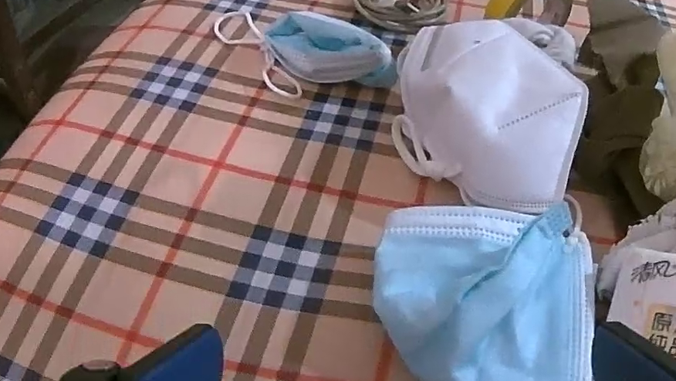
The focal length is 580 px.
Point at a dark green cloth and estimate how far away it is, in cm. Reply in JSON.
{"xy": [616, 103], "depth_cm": 27.5}
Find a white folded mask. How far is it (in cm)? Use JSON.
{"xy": [493, 119], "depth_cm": 25.4}
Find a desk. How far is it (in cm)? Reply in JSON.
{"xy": [119, 165], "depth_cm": 26.2}
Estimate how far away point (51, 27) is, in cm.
98.8
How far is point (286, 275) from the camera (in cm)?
23.6
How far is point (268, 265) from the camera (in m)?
0.239
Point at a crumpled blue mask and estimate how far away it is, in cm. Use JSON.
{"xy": [481, 312], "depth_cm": 18.9}
